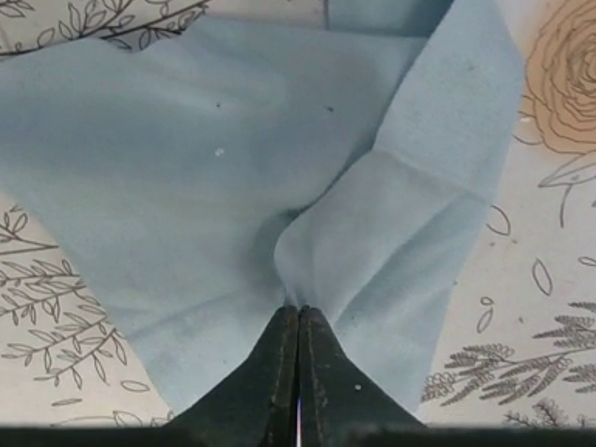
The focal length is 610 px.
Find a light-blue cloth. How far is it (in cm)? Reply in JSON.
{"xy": [234, 164], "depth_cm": 13.7}
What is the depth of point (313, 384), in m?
0.094
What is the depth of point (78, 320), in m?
0.152
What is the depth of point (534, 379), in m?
0.185
